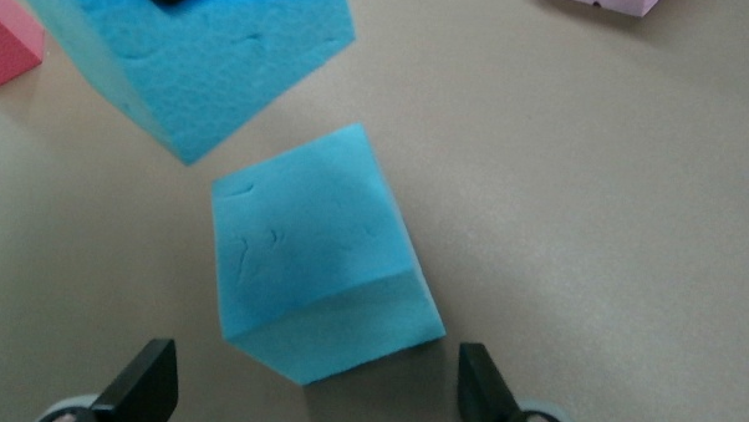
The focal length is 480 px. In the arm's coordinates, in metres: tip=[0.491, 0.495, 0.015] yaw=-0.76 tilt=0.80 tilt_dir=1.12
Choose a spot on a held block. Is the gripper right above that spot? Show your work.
Held block: at (190, 15)
Spot straight below the gripper: (322, 352)
Gap right in the image: about 0.007 m (measured parallel to the ground, though from here the point appears left of the landing spot)
Gap up in the image: about 0.042 m
Image right, in the arm's axes = (cos(yaw), sin(yaw)) = (cos(-0.76), sin(-0.76)) = (0.725, -0.689)
Image up, in the arm's axes = (-sin(yaw), cos(yaw)) = (0.689, 0.725)
Move = gap right * image right + gap up * image up = 0.007 * (0.725, -0.689) + 0.042 * (0.689, 0.725) = (0.034, 0.026) m
Goal = tip + move = (0.491, 0.495) + (0.034, 0.026) = (0.525, 0.521) m
Distance to move = sqrt(0.034^2 + 0.026^2) = 0.043 m
Lined up (within 0.02 m)? 0.043 >= 0.02, so no
